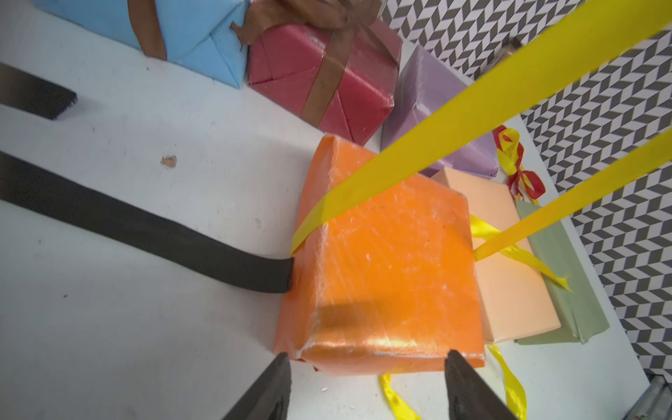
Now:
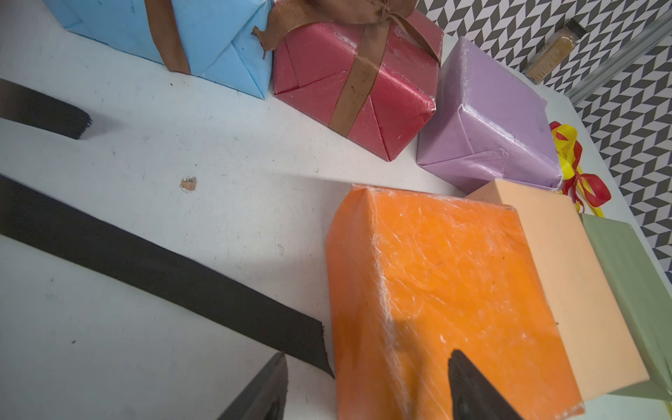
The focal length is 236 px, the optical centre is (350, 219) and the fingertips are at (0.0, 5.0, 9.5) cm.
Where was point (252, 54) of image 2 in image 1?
[229, 46]
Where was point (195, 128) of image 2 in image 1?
[173, 111]
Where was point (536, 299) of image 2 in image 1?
[465, 267]
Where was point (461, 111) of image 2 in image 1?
[416, 109]
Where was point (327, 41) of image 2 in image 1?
[299, 40]
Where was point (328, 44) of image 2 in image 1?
[300, 43]
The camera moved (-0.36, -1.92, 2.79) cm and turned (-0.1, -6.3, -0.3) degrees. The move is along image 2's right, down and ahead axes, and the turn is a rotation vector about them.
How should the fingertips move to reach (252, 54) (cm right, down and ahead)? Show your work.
Same point in image 1: (229, 46)
Lens distortion: small
Corrected for the turn = (229, 46) rotated by (0.1, 6.3, 0.3) degrees = (261, 53)
Disparity in x = 261 − 252 = 9 px, too small to triangulate
Estimated depth ≈ 18.5 cm
Right of the camera ≈ -7.7 cm
Down from the camera ≈ -12.2 cm
From the fingertips = (right, down, depth) − fingertips = (-7.7, -12.2, 18.5) − (0.0, 5.0, 9.5) = (-7.7, -17.2, 9.0) cm
Between the fingers? no
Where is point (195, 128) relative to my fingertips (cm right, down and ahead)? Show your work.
Same point in image 1: (173, 111)
Lens distortion: small
Corrected for the turn = (173, 111) rotated by (0.1, 6.3, 0.3) degrees = (211, 117)
Disparity in x = 211 − 195 = 16 px
Pixels from centre = 211 − 350 = -139 px
Depth = (focal length × move right − pixels from centre × move ahead) / disparity = (236 × (-0.36) − (-139) × 2.79) / 16 = (-84.96 − (-387.81)) / 16 = 302.85 / 16 = 18.9 cm
Right of the camera ≈ -12.5 cm
Down from the camera ≈ -6.9 cm
From the fingertips = (right, down, depth) − fingertips = (-12.5, -6.9, 18.9) − (0.0, 5.0, 9.5) = (-12.5, -11.9, 9.4) cm
Between the fingers? no
